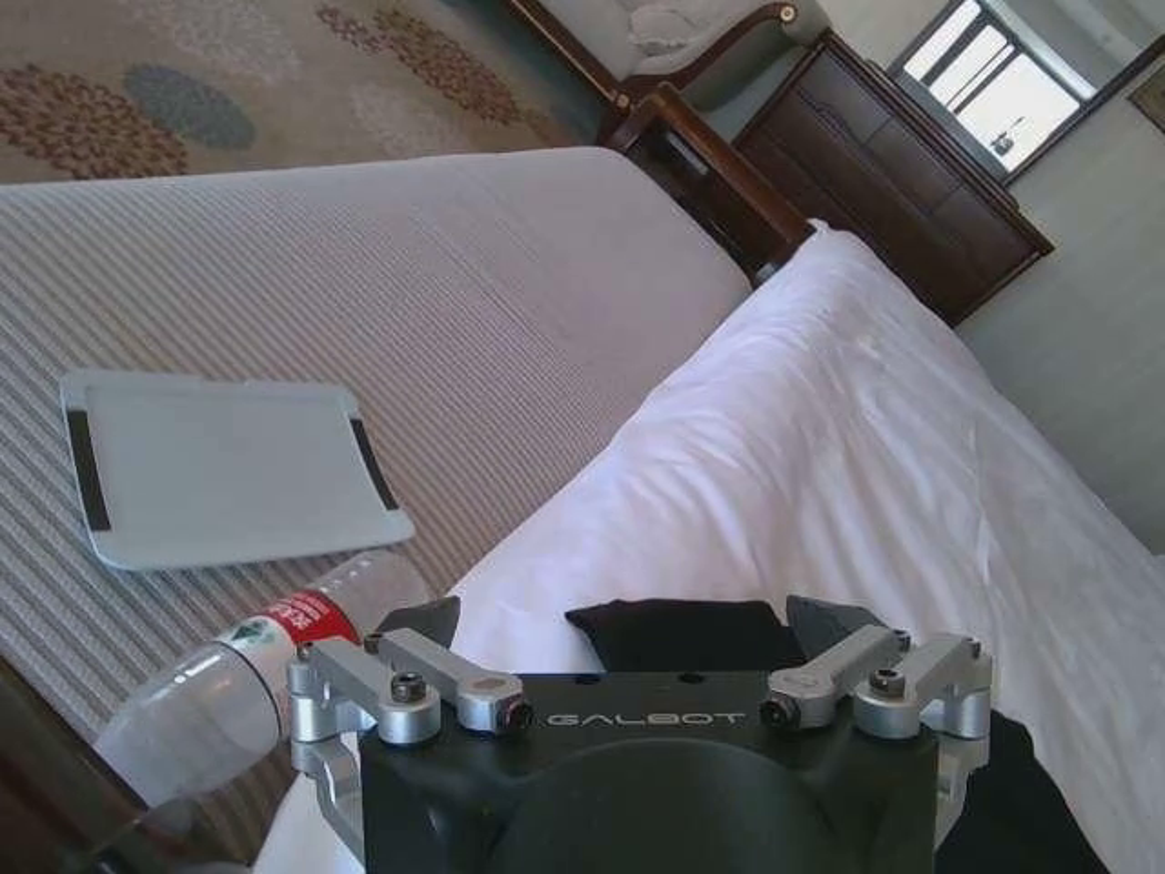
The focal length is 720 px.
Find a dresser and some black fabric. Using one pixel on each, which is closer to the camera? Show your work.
Dresser: pixel (840, 141), depth ≈ 273.0 cm
Black fabric: pixel (1016, 827), depth ≈ 44.4 cm
Compare the depths: 44.4 < 273.0
Closer: black fabric
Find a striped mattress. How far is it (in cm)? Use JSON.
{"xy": [499, 301], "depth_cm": 81.0}
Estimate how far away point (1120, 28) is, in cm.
263.7
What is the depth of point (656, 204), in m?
1.422
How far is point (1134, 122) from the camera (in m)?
2.738
